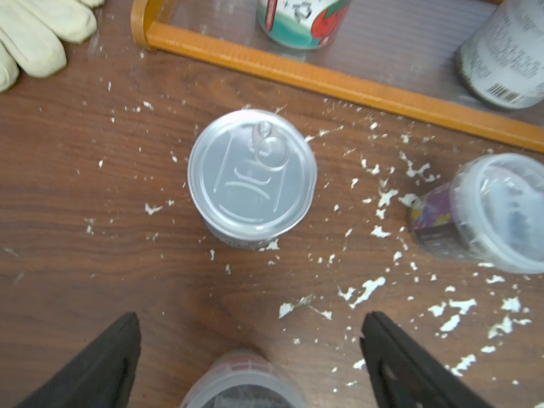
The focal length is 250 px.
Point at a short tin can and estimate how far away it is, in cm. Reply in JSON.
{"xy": [251, 169], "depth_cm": 14.6}
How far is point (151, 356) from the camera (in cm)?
16.7
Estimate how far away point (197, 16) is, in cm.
25.2
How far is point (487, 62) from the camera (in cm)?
21.4
